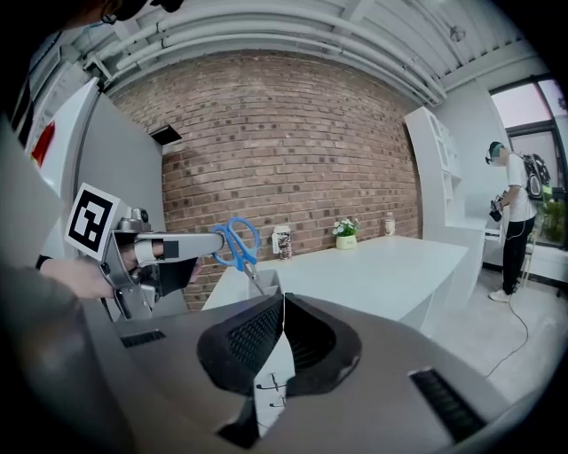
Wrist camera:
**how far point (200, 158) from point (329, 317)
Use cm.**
89.9

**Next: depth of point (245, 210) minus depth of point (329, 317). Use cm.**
66.2

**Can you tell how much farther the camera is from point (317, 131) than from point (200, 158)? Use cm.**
11.3

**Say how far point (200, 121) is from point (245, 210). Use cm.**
64.6

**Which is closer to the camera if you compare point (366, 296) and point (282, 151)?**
point (366, 296)

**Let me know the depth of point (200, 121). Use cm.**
61.8

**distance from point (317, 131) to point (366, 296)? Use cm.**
94.1

